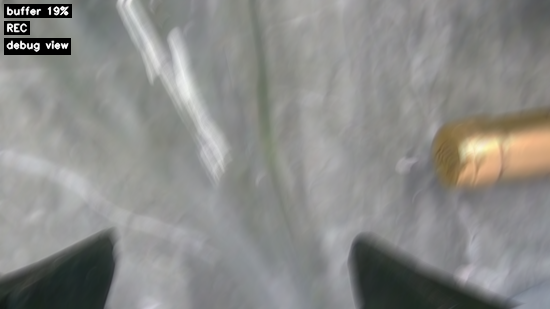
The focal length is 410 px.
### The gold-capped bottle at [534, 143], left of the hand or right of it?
Right

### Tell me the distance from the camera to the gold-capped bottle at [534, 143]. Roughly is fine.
16 cm

